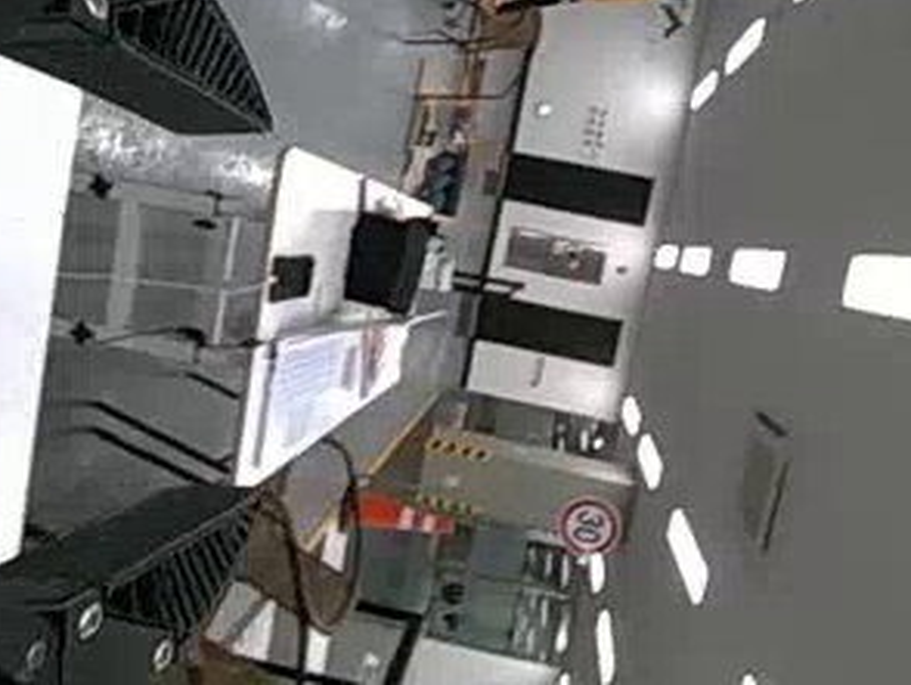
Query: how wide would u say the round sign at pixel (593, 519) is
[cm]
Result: approximately 48 cm
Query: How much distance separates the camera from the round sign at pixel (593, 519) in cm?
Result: approximately 522 cm
